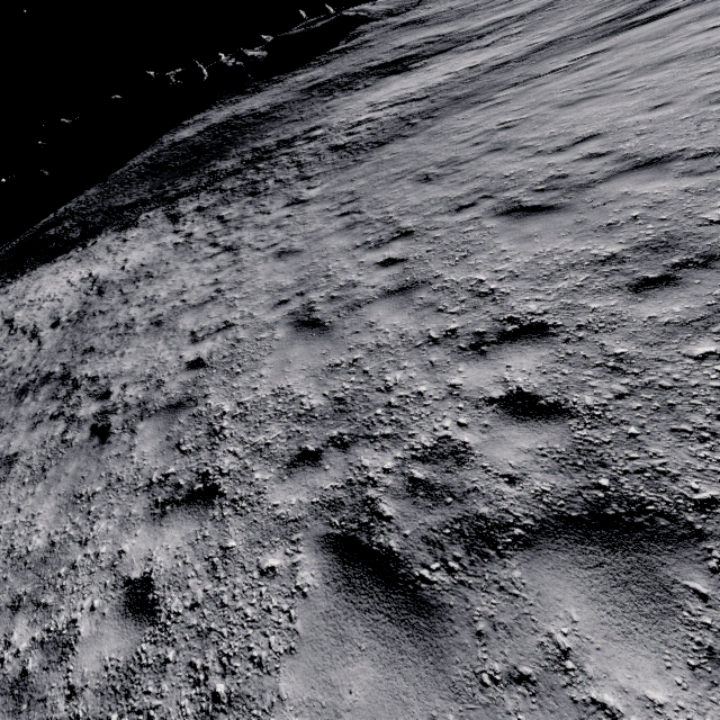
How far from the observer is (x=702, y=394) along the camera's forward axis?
9.08ft

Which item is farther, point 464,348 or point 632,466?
point 464,348

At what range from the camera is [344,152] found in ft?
53.0

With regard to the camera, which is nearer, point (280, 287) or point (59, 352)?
point (280, 287)

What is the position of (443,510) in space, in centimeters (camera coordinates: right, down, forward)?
(68, 122, 293)

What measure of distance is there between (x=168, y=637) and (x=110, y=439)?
398 cm

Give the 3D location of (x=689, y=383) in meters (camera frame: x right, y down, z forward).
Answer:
(2.62, 0.18, 2.87)

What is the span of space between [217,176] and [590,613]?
2867 cm

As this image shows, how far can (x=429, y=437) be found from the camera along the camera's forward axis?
11.5 feet

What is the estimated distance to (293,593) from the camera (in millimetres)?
2924

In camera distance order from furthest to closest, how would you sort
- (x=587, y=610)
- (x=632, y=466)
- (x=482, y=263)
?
(x=482, y=263)
(x=632, y=466)
(x=587, y=610)

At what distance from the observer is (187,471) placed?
15.0ft

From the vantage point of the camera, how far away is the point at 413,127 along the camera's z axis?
14672 mm

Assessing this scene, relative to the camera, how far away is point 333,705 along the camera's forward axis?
90.5 inches

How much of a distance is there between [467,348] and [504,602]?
2530mm

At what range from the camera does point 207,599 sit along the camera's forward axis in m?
3.19

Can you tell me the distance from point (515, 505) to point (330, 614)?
162cm

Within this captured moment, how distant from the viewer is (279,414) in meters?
4.68

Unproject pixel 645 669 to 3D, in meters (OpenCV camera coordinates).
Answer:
(1.49, 1.62, 1.89)

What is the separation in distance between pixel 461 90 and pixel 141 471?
19469mm

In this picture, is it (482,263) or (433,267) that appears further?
(433,267)

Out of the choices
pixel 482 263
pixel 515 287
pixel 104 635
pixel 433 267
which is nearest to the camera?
pixel 104 635

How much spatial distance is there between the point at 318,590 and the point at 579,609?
1.82 m
